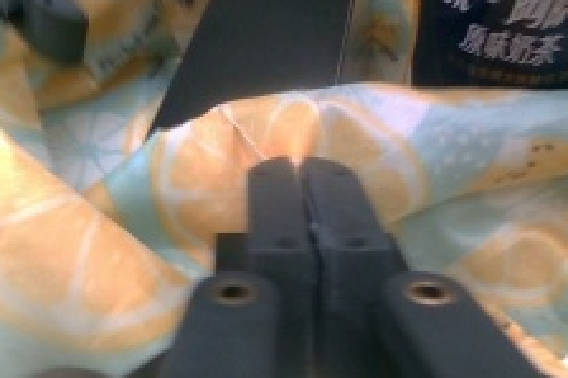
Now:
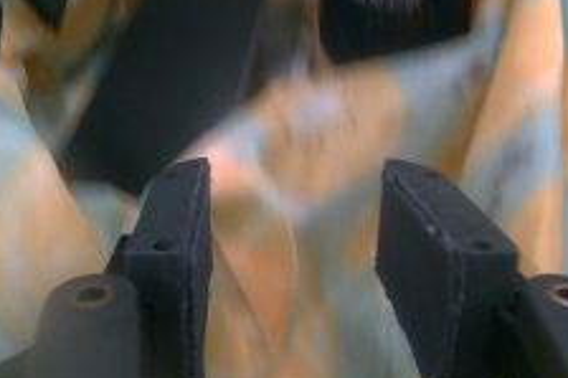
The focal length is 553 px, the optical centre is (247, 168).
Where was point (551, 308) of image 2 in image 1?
on the gripper
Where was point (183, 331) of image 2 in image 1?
on the gripper
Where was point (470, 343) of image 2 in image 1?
on the gripper
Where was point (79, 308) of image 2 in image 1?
on the gripper
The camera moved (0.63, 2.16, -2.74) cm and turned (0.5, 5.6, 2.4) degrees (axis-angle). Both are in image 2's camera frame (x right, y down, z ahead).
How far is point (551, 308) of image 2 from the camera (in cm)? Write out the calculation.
Same point in image 1: it moves with the camera, so can't triangulate
Depth by eye ≈ 6.6 cm
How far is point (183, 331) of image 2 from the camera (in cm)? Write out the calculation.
Same point in image 1: it moves with the camera, so can't triangulate
Depth by eye ≈ 7.0 cm
